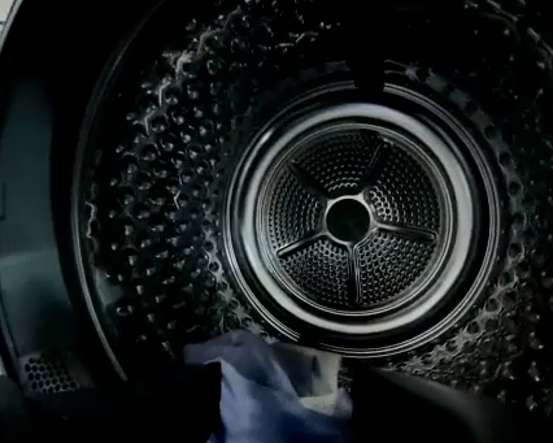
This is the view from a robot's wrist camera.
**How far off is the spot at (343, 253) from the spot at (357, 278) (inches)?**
Looks like 2.5 in.

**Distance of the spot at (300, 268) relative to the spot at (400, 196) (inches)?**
My estimate is 10.5 in.

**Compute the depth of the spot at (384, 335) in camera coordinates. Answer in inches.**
Roughly 12.9 in.

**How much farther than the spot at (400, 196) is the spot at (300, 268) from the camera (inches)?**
My estimate is 2.7 in.

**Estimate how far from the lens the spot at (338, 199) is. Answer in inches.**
Maybe 16.6 in.

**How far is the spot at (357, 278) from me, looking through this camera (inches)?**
15.5 in or so.

